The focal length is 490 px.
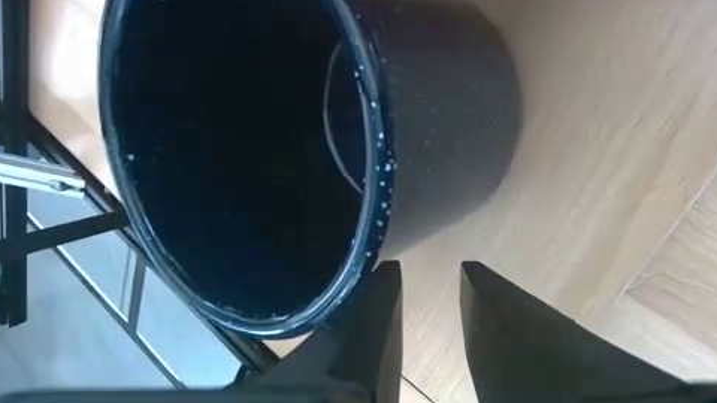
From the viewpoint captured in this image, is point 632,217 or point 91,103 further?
point 91,103

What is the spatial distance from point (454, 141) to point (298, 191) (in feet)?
0.240

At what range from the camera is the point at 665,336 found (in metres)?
0.190

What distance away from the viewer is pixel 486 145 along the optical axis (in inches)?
6.06

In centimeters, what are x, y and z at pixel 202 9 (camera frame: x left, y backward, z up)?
(4.7, -15.2, 5.9)

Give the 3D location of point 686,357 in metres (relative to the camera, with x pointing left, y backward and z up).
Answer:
(-0.133, -0.187, -0.063)

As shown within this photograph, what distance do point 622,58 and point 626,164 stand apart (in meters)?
0.033

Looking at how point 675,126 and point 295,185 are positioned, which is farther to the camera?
point 295,185

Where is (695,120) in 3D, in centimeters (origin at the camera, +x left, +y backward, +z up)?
(-9.9, -13.6, 2.4)

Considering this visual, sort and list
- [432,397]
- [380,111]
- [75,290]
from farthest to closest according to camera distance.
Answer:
[75,290]
[432,397]
[380,111]

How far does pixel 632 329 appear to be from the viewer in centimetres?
19.8

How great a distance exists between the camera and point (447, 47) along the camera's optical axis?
0.448 ft

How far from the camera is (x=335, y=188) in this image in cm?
19.6

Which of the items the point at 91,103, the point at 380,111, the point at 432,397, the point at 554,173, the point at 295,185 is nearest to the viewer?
the point at 380,111

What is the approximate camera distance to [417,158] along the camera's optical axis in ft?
0.383

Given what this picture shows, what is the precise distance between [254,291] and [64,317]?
288.4 centimetres

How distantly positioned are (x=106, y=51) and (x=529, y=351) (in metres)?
0.138

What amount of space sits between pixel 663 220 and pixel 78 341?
2897 mm

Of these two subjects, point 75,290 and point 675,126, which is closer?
point 675,126

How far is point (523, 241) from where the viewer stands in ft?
0.580

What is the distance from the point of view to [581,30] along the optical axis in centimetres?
15.0

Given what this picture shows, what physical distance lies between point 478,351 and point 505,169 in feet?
0.309

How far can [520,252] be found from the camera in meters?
0.178
